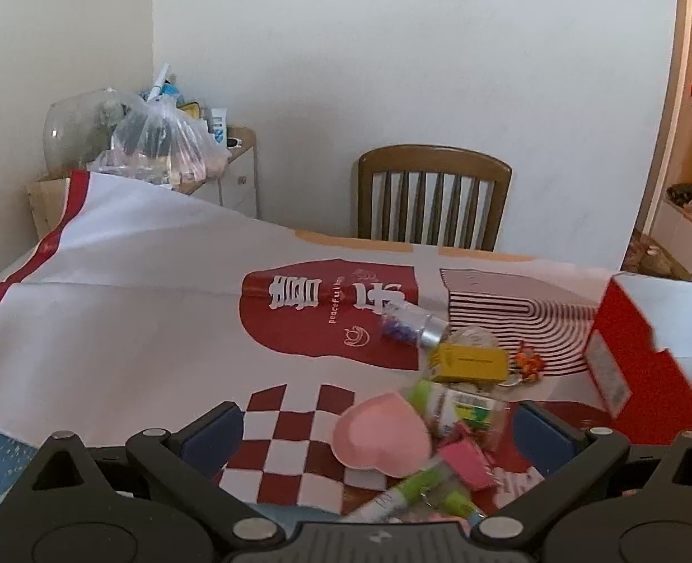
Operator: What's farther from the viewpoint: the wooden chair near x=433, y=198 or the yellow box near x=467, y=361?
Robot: The wooden chair
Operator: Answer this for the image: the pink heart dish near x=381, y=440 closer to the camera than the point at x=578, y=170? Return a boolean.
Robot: True
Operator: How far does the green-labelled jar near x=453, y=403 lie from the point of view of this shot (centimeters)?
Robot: 32 cm
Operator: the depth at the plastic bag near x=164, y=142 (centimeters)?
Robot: 79 cm
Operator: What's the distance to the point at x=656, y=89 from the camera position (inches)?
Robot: 38 in
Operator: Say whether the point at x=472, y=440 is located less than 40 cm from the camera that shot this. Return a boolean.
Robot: True
